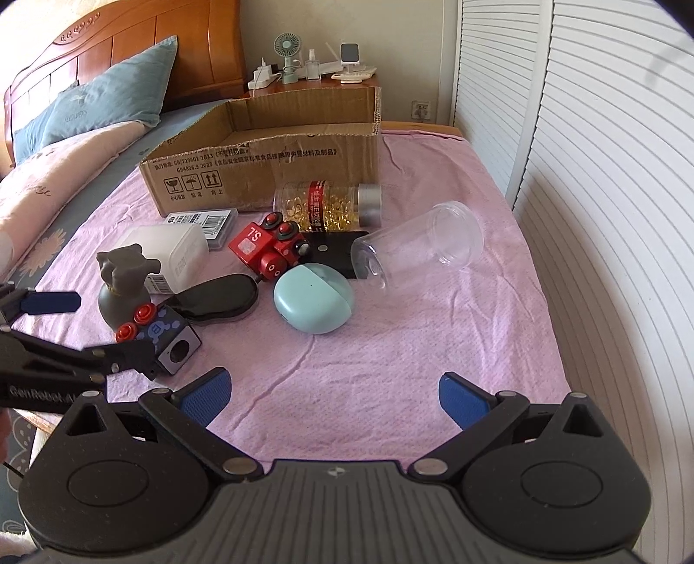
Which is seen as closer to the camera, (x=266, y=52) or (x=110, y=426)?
(x=110, y=426)

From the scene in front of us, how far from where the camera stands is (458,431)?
0.168m

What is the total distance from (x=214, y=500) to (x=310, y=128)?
0.511m

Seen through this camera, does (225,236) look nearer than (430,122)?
Yes

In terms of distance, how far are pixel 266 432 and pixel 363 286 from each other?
0.421 feet

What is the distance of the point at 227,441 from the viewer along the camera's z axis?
17.1 cm

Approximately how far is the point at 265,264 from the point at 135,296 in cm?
10.4

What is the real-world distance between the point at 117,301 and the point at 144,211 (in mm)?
216

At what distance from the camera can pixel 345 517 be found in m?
0.044

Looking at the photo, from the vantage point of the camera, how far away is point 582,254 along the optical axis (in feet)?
1.289

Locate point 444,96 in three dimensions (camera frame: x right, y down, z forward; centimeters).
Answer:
(47.2, -87.1, 114.6)

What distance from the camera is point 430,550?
3.5cm

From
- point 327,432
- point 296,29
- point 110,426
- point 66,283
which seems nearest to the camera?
point 110,426

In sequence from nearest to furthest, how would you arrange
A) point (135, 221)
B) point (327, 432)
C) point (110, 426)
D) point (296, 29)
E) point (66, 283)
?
point (110, 426), point (327, 432), point (66, 283), point (135, 221), point (296, 29)

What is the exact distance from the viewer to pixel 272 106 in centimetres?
45.0

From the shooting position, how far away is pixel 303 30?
0.974 metres

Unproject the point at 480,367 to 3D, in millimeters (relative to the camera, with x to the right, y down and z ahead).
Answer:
(95, 46, 193)

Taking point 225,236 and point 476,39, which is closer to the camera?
point 225,236

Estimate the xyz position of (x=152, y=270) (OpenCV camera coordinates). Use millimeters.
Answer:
(-136, -20, 213)

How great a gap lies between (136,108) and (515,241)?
1.192 meters

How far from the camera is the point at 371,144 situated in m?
0.258

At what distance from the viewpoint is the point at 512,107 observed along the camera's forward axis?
0.625 meters

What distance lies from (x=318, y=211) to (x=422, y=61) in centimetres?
126.7
